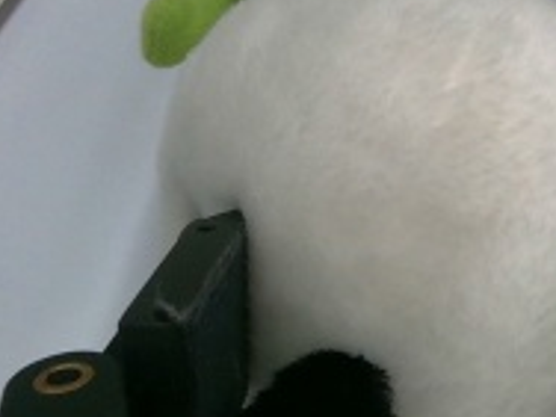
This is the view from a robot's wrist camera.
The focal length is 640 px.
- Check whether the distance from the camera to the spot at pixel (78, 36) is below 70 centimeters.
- yes
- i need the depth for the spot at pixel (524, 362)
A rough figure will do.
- Roughly 8 centimeters.
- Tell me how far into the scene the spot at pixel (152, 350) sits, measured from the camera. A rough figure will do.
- About 7 centimeters.
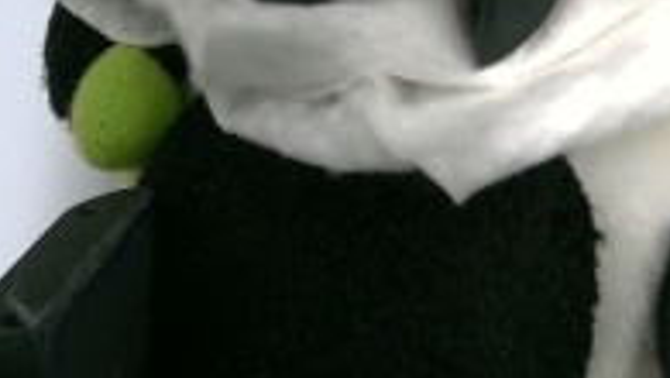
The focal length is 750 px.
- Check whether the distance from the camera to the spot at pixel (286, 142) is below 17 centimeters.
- yes
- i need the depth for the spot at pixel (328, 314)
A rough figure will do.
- Roughly 9 centimeters.
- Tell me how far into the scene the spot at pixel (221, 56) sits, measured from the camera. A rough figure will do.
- About 10 centimeters.
